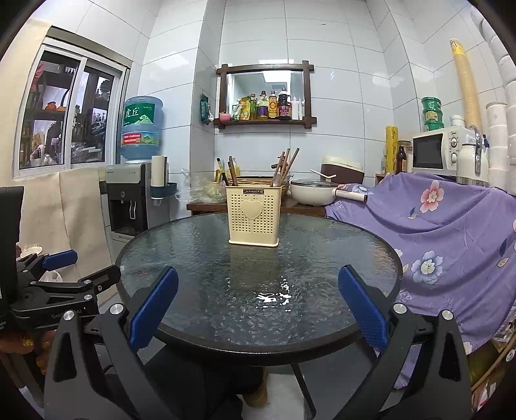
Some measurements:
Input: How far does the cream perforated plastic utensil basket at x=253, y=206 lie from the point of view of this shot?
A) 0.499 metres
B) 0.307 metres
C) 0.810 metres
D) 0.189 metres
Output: A)
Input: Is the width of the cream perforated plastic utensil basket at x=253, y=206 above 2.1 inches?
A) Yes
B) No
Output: A)
